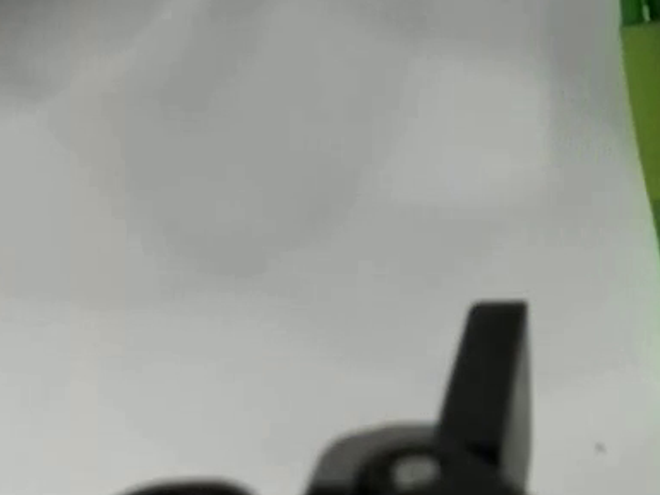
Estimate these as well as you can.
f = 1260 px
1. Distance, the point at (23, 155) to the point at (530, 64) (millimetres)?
I get 106 millimetres.
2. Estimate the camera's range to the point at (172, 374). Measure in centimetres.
Maybe 27.7 centimetres.
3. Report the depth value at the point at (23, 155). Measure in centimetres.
Somewhere near 27.3 centimetres.
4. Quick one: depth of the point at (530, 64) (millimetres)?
It's about 230 millimetres away.
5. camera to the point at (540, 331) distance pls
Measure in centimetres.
That's 24.5 centimetres.
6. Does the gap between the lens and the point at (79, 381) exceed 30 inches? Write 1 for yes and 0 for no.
0
